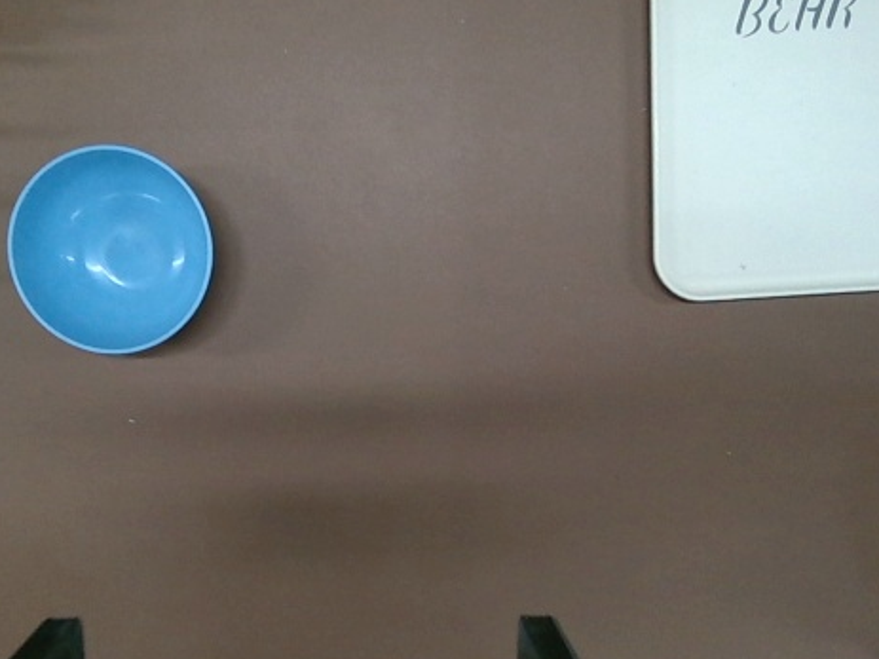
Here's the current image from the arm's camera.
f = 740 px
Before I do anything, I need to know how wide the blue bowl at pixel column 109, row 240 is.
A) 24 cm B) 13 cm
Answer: B
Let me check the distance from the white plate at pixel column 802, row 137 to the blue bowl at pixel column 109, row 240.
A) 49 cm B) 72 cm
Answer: A
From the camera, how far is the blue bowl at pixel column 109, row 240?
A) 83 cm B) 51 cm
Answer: B
